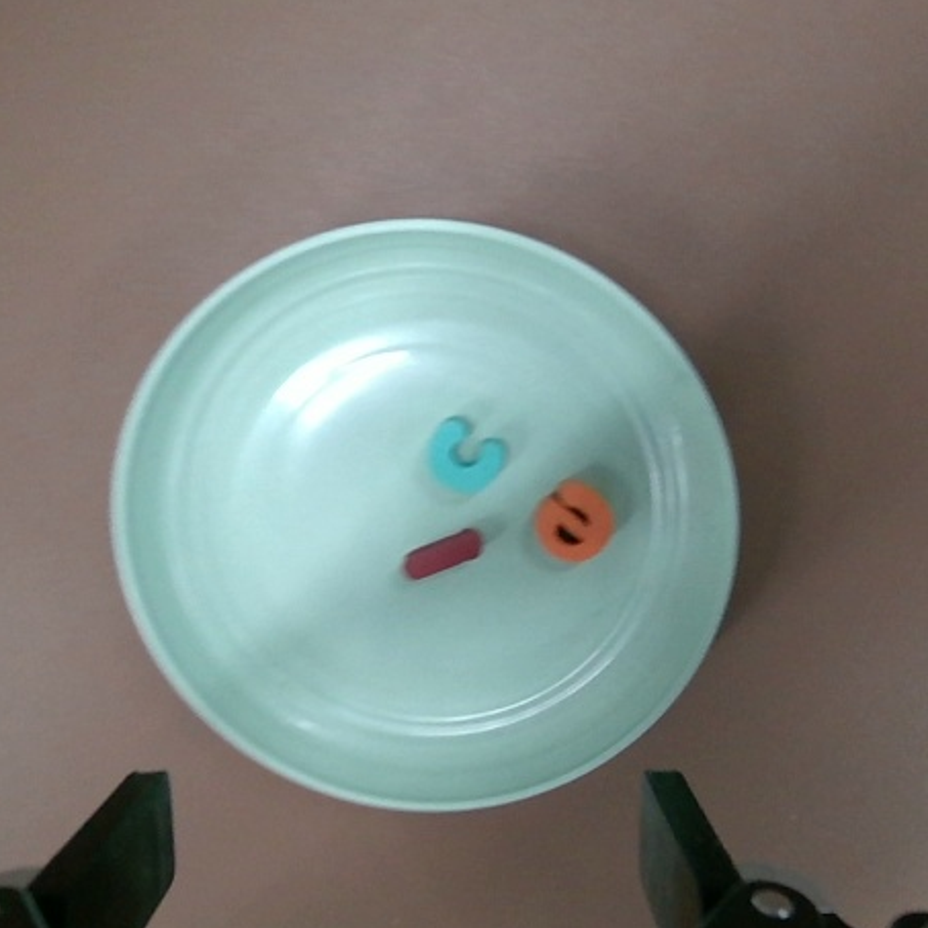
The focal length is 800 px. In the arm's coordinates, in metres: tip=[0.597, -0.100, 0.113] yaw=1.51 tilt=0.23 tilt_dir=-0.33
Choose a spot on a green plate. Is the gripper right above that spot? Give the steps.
Green plate: pixel (377, 580)
Spot straight below the gripper: (447, 573)
Offset right in the image ≈ -0.024 m
Offset up in the image ≈ -0.002 m
Image right, in the arm's axes = (cos(yaw), sin(yaw)) = (cos(1.51), sin(1.51)) = (0.061, 0.998)
Image up, in the arm's axes = (-sin(yaw), cos(yaw)) = (-0.998, 0.061)
Move = offset right · image right + offset up · image up = -0.024 · (0.061, 0.998) + (-0.002) · (-0.998, 0.061) = (0.001, -0.024) m
Target = tip + move = (0.597, -0.100) + (0.001, -0.024) = (0.598, -0.124) m
Length of the move = √(0.001² + (-0.024)²) = 0.024 m
Lined up (within 0.02 m)? 0.024 ≥ 0.02, so no
